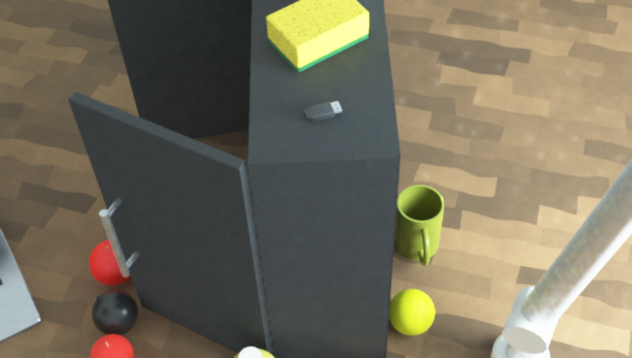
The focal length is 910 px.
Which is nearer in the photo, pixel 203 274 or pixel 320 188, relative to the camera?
pixel 320 188

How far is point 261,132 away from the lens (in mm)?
965

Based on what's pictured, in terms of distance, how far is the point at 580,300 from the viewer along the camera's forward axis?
4.435 feet

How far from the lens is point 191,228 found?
108.7cm

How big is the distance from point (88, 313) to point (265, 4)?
0.569 meters

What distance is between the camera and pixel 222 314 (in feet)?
4.045

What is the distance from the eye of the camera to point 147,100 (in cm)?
147.3

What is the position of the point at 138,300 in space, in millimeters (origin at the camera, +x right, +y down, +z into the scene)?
(-269, 184, 1373)

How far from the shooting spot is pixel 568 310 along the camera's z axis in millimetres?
1341

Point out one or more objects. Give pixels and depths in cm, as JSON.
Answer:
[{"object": "mug", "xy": [419, 233], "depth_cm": 134.3}, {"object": "ball", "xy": [411, 312], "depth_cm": 127.6}, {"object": "plug", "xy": [322, 111], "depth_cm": 96.9}]

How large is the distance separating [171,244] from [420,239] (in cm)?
39.9

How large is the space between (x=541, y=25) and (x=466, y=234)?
51.3cm

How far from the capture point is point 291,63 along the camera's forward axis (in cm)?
102.0

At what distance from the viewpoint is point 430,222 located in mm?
1326

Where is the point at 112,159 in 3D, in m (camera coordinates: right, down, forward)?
(-0.238, -0.022, 1.058)

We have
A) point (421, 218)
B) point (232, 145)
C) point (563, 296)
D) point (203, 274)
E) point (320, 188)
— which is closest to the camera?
point (320, 188)

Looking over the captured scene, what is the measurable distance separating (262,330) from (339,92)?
1.228 ft

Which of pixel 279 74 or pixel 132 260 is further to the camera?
pixel 132 260
